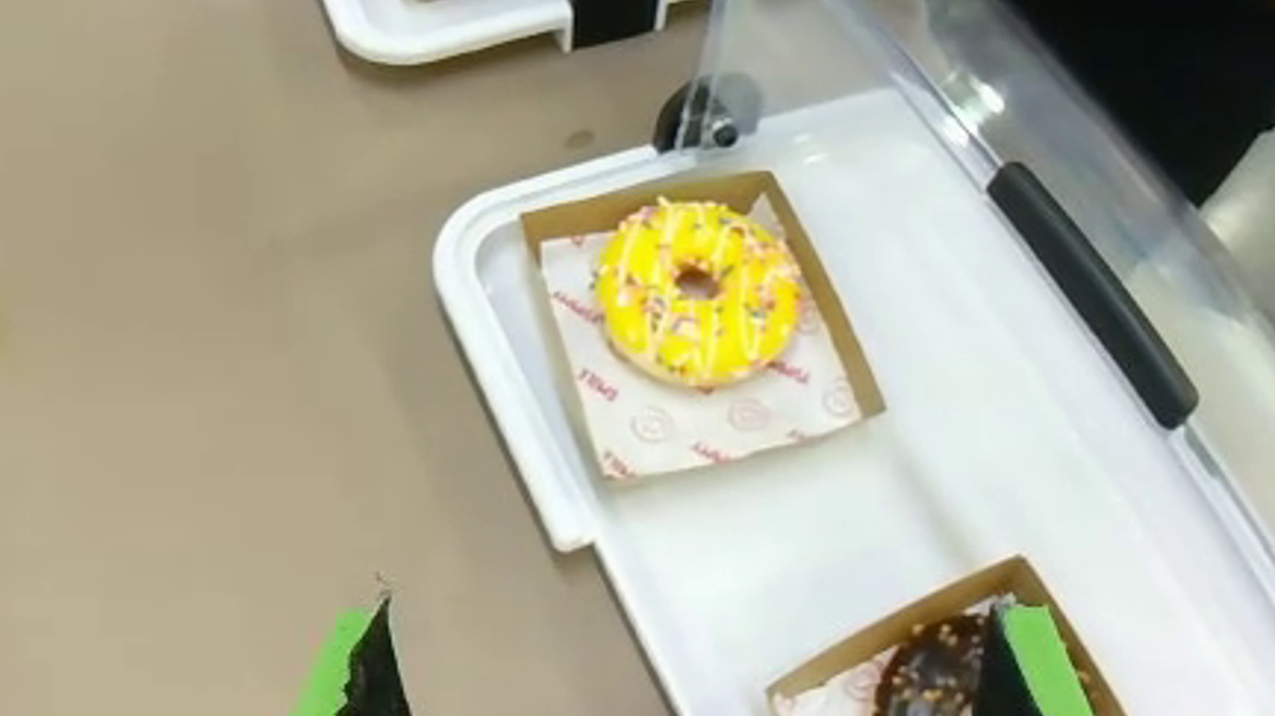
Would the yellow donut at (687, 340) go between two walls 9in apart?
Yes

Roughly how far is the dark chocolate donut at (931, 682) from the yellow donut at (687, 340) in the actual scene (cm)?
Roughly 17.9cm.

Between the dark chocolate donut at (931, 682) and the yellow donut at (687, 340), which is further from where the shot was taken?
Farther: the yellow donut

